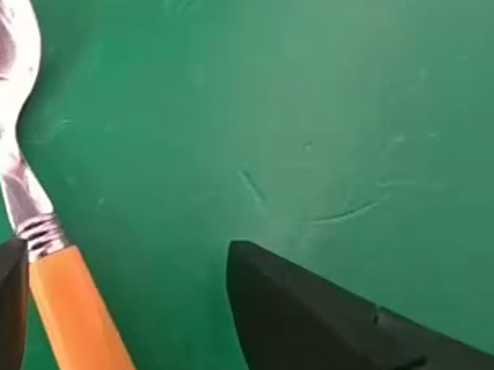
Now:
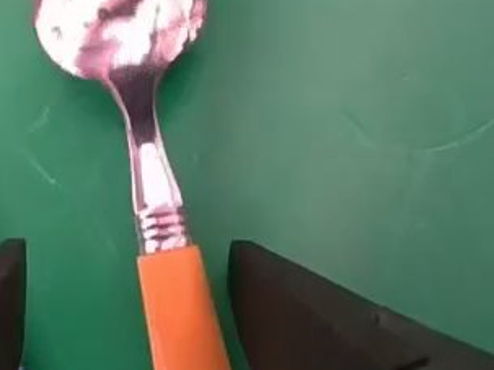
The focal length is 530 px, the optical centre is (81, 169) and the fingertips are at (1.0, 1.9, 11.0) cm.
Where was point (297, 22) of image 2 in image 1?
[210, 82]
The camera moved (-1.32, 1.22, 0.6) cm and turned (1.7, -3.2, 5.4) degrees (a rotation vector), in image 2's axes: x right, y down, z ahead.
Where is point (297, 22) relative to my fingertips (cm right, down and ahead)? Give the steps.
In image 1: (210, 82)
Lens distortion: small
Without the rotation = (210, 82) rotated by (-1.7, 3.2, -5.4) degrees = (233, 84)
Parallax in x = 233 - 297 = -64 px
Pixels from centre = 233 - 81 = 152 px
Depth = (focal length · move right - pixels from centre · move ahead) / parallax = (530 · (-1.32) - 152 · 0.6) / (-64) = (-699.6 - 91.2) / (-64) = -790.8 / (-64) = 12.4 cm
Right of the camera = (x - centre x) · depth / focal length = (297 - 81) · 12.4 / 530 = 5.1 cm
Down from the camera = (y - centre y) · depth / focal length = (22 - 169) · 12.4 / 530 = -3.4 cm
Offset = (right, down, depth) - fingertips = (5.1, -3.4, 12.4) - (1.0, 1.9, 11.0) = (4.1, -5.3, 1.4) cm
Between the fingers? no
